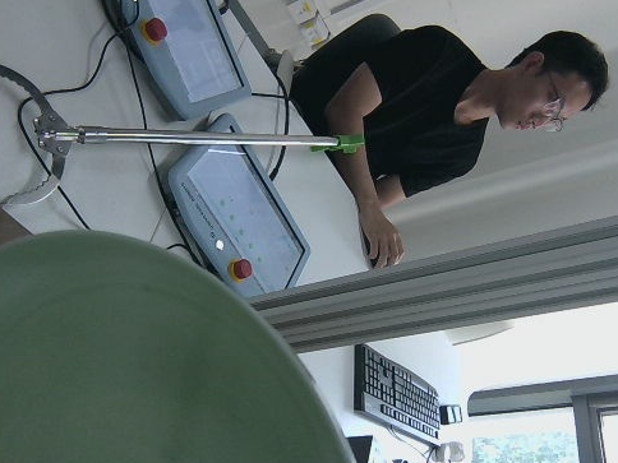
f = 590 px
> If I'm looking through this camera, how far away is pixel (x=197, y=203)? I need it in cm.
86.1 cm
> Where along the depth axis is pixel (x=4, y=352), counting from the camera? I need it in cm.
21.5 cm
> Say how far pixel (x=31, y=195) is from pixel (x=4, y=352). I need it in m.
0.481 m
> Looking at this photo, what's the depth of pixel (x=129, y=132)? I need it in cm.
76.8 cm
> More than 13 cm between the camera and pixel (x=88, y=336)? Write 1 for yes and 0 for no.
1
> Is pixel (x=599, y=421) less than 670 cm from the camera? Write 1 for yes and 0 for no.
1
